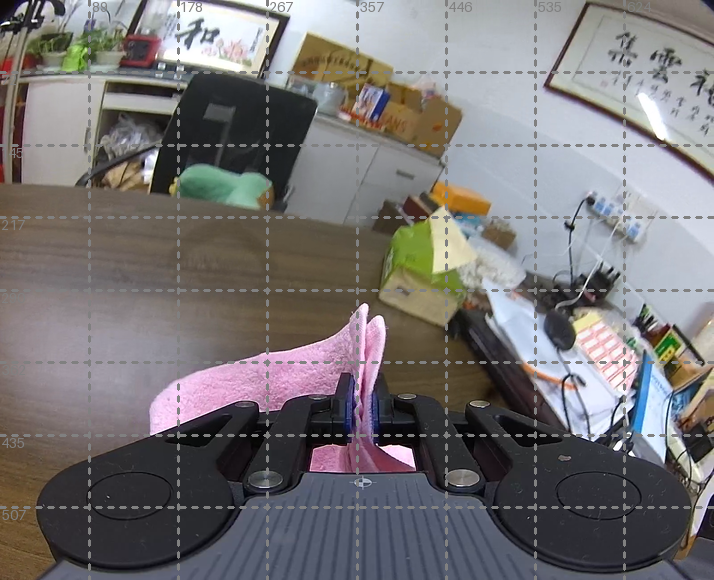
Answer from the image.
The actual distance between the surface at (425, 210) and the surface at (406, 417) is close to 1.21 meters.
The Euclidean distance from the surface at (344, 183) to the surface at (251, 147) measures 0.71 meters.
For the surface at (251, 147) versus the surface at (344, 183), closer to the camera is the surface at (251, 147).
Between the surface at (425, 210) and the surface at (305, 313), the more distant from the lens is the surface at (425, 210).
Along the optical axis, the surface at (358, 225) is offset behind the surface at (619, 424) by 1.32 meters.
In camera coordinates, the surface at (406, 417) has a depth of 0.10 meters.
